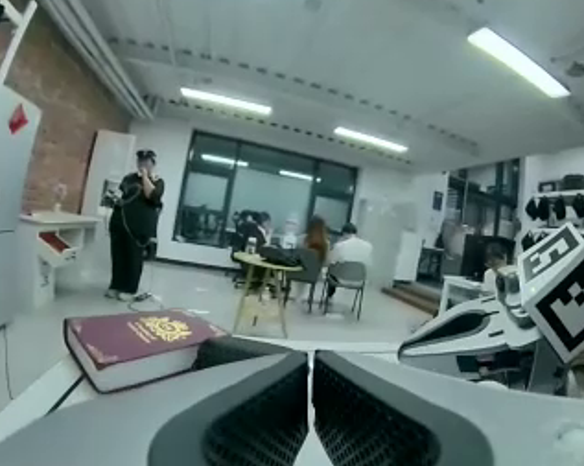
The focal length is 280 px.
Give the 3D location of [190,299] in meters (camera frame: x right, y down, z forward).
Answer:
(-1.216, 0.805, 3.253)

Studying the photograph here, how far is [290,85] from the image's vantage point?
3.267 m

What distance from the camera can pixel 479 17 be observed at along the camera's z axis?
1517 millimetres

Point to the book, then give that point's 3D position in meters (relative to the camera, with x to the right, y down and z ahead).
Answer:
(140, 339), at (-0.222, 0.159, 0.377)

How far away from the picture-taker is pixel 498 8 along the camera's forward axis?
53.44 inches

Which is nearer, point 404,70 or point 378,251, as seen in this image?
point 404,70

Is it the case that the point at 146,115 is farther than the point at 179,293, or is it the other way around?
the point at 146,115

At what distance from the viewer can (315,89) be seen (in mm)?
3333

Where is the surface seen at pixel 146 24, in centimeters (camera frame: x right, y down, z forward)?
(-164.1, -223.5, 239.8)

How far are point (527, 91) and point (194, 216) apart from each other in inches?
205.33

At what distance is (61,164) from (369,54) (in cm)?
359.8

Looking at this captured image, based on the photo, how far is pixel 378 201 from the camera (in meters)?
4.792

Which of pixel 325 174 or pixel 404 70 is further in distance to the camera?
pixel 325 174

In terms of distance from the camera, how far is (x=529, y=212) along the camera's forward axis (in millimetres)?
2558

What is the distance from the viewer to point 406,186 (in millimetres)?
4802

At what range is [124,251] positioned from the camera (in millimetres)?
2585

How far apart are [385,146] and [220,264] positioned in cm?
352.0

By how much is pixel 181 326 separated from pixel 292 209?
4623 millimetres
